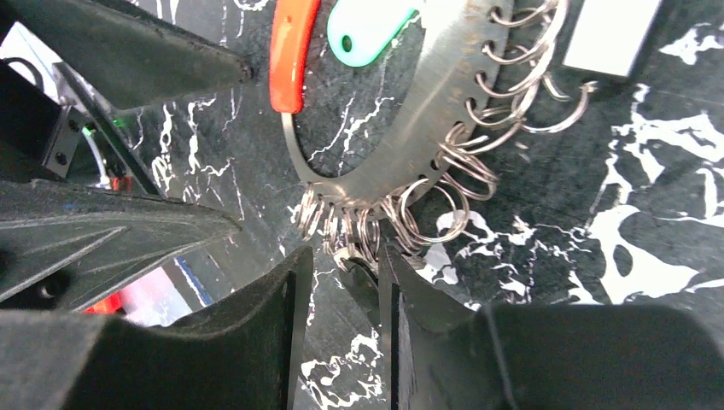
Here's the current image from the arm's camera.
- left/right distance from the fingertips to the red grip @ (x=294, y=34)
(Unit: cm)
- 1.8 cm to the left
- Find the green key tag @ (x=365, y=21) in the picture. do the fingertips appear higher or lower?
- Lower
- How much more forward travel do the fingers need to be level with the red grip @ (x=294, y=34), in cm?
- About 6.3 cm
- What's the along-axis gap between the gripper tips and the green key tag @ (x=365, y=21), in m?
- About 0.045 m
